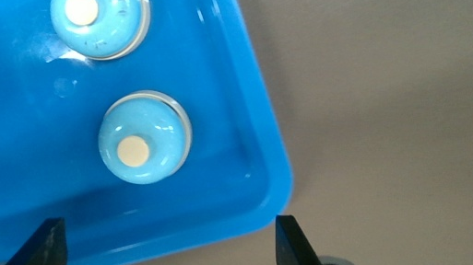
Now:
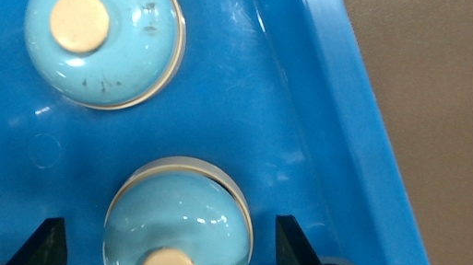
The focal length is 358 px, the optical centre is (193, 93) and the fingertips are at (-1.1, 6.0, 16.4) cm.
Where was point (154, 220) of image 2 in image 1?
[127, 124]
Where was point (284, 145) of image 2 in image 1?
[212, 86]
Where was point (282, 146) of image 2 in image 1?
[211, 87]
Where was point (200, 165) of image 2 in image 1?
[159, 94]
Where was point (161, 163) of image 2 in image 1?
[135, 93]
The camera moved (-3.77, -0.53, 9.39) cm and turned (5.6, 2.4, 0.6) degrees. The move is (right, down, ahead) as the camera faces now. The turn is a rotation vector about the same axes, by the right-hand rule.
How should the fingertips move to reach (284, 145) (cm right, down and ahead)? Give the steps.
In image 1: (212, 86)
Lens distortion: small
With the camera's turn undone = (212, 86) rotated by (-5.6, -2.4, -0.6) degrees = (197, 121)
Shift in x = 197 - 284 = -87 px
Pixels from centre = 197 - 193 = 4 px
Depth = (focal length × move right - pixels from centre × move ahead) / shift = (358 × (-3.77) - 4 × 9.39) / (-87) = (-1349.66 - 37.56) / (-87) = -1387.22 / (-87) = 15.9 cm
Right of the camera = (x - centre x) × depth / focal length = (284 - 193) × 15.9 / 358 = 4.0 cm
Down from the camera = (y - centre y) × depth / focal length = (145 - 93) × 15.9 / 358 = 2.3 cm
From the fingertips = (right, down, depth) - fingertips = (4.0, 2.3, 15.9) - (-1.1, 6.0, 16.4) = (5.1, -3.7, -0.5) cm
Between the fingers? no
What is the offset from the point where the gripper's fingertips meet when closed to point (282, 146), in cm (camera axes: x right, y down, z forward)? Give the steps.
In image 1: (211, 87)
Lens distortion: small
With the camera's turn undone = (211, 87) rotated by (-5.6, -2.4, -0.6) degrees = (196, 122)
Shift in x = 196 - 282 = -86 px
Pixels from centre = 196 - 193 = 3 px
Depth = (focal length × move right - pixels from centre × move ahead) / shift = (358 × (-3.77) - 3 × 9.39) / (-86) = (-1349.66 - 28.17) / (-86) = -1377.83 / (-86) = 16.0 cm
Right of the camera = (x - centre x) × depth / focal length = (282 - 193) × 16.0 / 358 = 4.0 cm
Down from the camera = (y - centre y) × depth / focal length = (146 - 93) × 16.0 / 358 = 2.4 cm
From the fingertips = (right, down, depth) - fingertips = (4.0, 2.4, 16.0) - (-1.1, 6.0, 16.4) = (5.1, -3.6, -0.4) cm
Between the fingers? no
